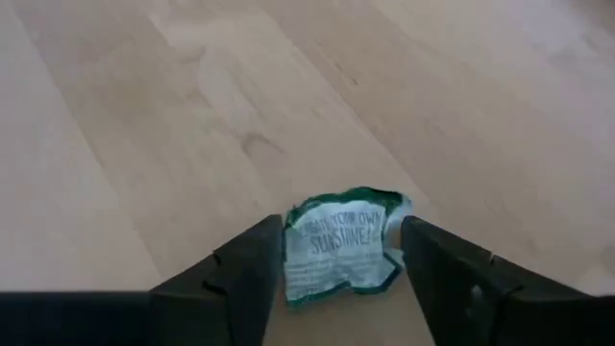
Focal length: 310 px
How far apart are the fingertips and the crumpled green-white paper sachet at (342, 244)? 1.8 centimeters
